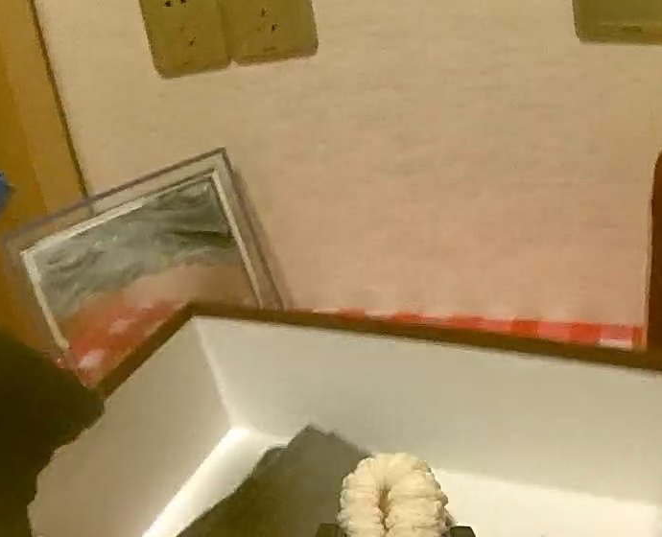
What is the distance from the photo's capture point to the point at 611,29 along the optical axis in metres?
0.48

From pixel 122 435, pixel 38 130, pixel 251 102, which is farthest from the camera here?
pixel 38 130

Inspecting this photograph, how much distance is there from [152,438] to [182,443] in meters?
0.03

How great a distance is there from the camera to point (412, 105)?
57.6cm

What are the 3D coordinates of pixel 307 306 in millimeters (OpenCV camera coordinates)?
(-23, 37, 710)

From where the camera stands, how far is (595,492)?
41.0 cm

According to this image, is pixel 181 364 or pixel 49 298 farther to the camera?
pixel 49 298

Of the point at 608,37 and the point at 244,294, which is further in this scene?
the point at 244,294

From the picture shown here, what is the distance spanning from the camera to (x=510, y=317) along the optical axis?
2.037ft

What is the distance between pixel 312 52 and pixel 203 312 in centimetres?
24.1

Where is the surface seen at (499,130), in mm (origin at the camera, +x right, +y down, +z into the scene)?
(132, -112, 555)

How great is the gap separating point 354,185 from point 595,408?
0.32 metres

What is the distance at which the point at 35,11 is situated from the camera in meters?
0.68

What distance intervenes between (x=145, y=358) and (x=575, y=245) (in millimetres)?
351

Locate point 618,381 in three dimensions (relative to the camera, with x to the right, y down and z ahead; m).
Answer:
(0.156, 0.059, 0.363)

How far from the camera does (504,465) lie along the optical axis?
43.6cm

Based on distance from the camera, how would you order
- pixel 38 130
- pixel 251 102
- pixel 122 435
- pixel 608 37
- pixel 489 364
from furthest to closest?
1. pixel 38 130
2. pixel 251 102
3. pixel 608 37
4. pixel 122 435
5. pixel 489 364

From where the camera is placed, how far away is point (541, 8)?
497mm

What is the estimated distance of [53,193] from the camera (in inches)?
28.05

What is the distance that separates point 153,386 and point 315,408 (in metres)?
0.11

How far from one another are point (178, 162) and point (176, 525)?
1.040 feet

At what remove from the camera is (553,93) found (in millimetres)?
522

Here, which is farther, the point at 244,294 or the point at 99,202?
the point at 244,294
